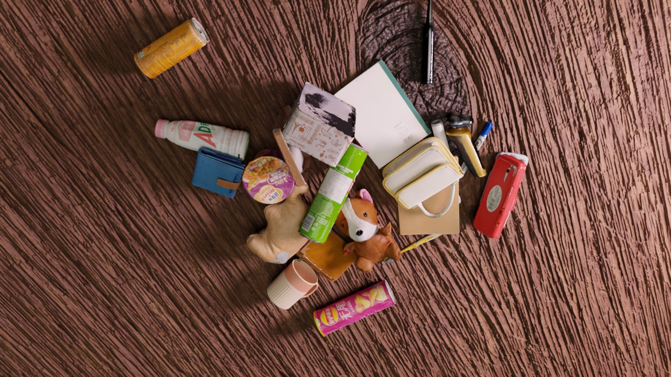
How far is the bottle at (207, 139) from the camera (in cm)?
105.2
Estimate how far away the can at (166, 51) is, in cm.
97.4
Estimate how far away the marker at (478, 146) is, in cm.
113.4
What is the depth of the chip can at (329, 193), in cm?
108.7
